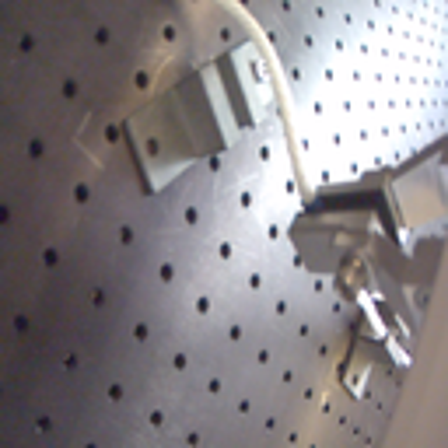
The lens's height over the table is 6.1 in.
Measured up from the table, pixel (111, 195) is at 0.0 in.
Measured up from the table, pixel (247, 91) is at 1.1 in.
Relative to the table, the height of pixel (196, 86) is 0.9 in.
